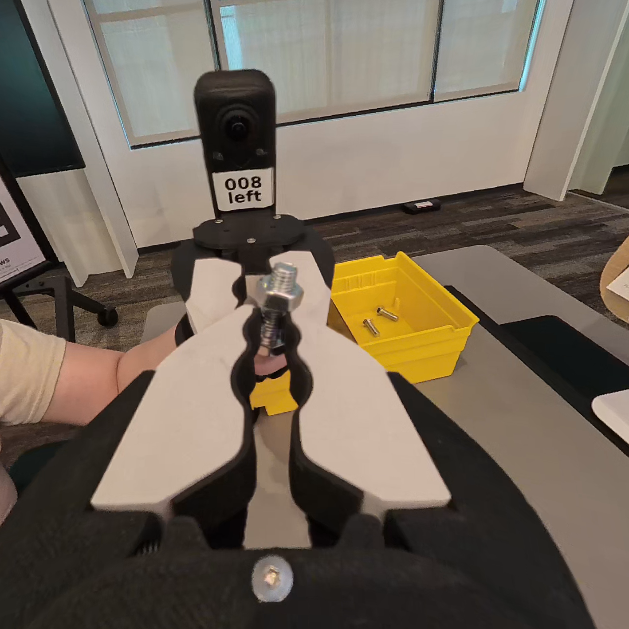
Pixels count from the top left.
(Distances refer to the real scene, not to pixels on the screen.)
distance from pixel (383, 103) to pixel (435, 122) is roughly 1.5 feet
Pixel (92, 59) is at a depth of 6.9 feet.
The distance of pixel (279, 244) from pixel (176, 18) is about 9.2 feet.
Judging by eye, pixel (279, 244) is 0.7 feet from the camera.
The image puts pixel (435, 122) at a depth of 9.6 feet.
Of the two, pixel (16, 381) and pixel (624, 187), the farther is pixel (624, 187).
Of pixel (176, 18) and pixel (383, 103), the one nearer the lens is pixel (176, 18).
